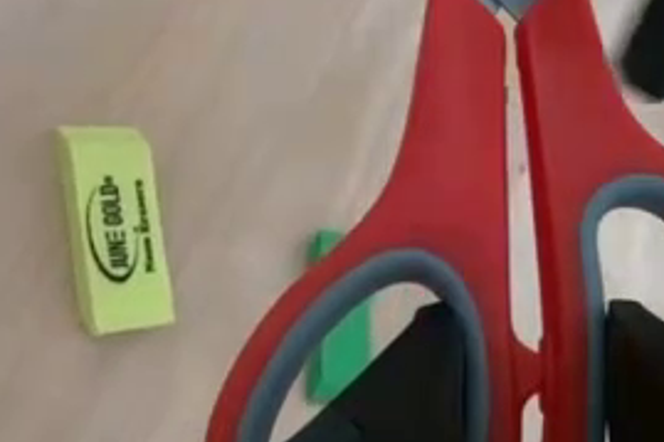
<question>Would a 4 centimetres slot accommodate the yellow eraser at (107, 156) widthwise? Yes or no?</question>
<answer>yes</answer>
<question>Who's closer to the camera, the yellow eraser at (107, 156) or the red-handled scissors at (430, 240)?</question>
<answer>red-handled scissors</answer>
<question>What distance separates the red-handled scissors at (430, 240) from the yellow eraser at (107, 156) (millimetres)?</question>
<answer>115</answer>
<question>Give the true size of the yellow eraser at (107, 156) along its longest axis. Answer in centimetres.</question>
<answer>4.7</answer>
